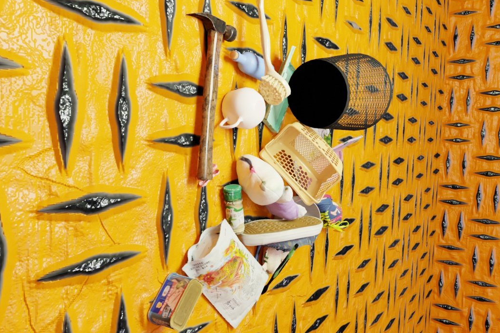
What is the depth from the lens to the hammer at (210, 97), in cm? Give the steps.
Opposite edges: (202, 12), (211, 179)
True span across the view ≈ 33.3 cm
Span in the image = √((211 - 202)² + (179 - 12)²) = 167 px
Focal length ≈ 440 px
Distance from the camera = focal length · true span / span in the image = 440 · 33.3 / 167 = 87.7 cm
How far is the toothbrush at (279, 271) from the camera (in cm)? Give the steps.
Opposite edges: (297, 244), (261, 293)
True span across the view ≈ 15.2 cm
Span in the image = √((297 - 261)² + (293 - 244)²) = 61 px
Distance from the camera = focal length · true span / span in the image = 440 · 15.2 / 61 = 109.6 cm
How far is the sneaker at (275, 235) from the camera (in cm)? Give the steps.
Opposite edges: (237, 236), (321, 229)
True span across the view ≈ 20.6 cm
Span in the image = √((321 - 237)² + (236 - 229)²) = 84 px
Distance from the camera = focal length · true span / span in the image = 440 · 20.6 / 84 = 107.9 cm
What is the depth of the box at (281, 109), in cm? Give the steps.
Opposite edges: (295, 47), (266, 126)
True span across the view ≈ 21.1 cm
Span in the image = √((295 - 266)² + (126 - 47)²) = 84 px
Distance from the camera = focal length · true span / span in the image = 440 · 21.1 / 84 = 110.5 cm
